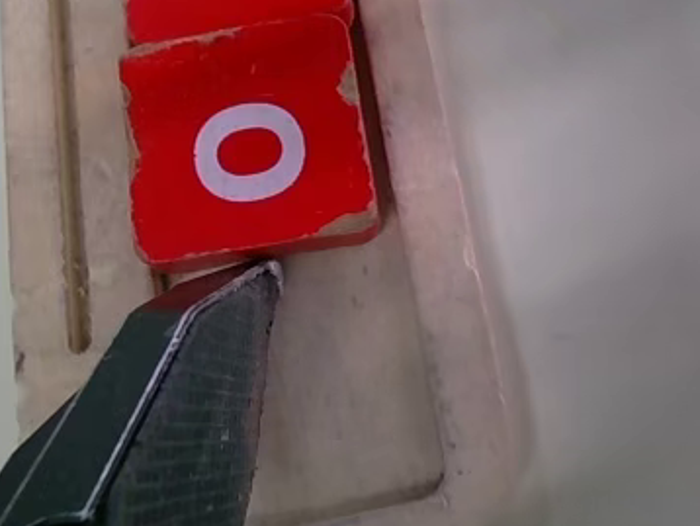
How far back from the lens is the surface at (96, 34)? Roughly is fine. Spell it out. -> one hundred sixteen millimetres
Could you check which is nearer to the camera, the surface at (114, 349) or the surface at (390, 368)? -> the surface at (114, 349)
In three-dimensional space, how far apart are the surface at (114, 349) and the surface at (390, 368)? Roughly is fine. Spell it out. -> forty millimetres
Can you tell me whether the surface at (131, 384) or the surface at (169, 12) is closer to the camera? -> the surface at (131, 384)
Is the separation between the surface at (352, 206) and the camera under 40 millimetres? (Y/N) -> N
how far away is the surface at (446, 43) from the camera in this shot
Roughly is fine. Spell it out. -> one hundred sixteen millimetres
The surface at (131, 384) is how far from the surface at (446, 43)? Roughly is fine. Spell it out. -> seventy-two millimetres
